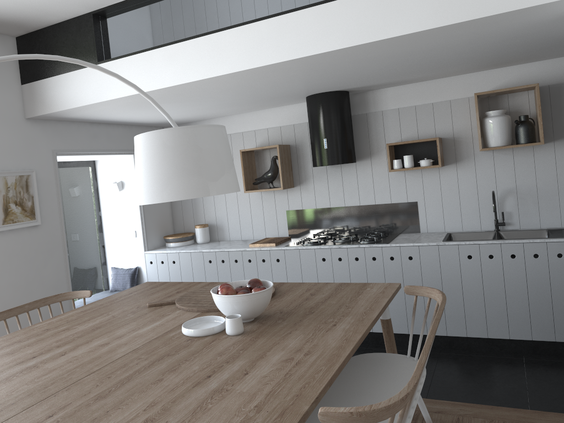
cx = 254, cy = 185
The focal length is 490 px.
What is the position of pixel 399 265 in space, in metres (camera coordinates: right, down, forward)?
(1.23, 0.68, 4.13)

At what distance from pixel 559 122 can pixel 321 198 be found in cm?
218

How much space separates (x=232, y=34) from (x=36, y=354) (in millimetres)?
2187

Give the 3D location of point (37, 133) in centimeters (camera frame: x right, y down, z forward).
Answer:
(-189, -46, 425)

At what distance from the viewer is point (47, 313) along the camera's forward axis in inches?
165

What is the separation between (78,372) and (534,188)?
385cm

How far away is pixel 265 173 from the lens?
5.06 meters

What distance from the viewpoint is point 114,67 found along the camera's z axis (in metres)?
3.67

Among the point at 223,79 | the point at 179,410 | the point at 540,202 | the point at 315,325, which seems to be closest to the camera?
the point at 179,410

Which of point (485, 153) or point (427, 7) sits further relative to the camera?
point (485, 153)

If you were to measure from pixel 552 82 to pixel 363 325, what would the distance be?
3113mm

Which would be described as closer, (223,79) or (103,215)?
(223,79)

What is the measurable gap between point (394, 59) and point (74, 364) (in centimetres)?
271

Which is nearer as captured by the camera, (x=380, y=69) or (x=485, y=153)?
(x=380, y=69)

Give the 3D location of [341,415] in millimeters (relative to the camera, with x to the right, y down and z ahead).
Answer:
(238, 616, 1306)

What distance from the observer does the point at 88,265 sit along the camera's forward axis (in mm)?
5422

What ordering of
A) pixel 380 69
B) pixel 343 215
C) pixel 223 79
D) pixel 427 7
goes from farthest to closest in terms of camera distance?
pixel 343 215
pixel 380 69
pixel 223 79
pixel 427 7

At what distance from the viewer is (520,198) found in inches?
165

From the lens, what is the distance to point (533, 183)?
414 centimetres

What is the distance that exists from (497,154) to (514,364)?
173cm

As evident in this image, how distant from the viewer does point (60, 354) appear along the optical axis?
2201mm

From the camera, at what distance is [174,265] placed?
519 cm

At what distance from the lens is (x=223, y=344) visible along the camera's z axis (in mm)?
2098
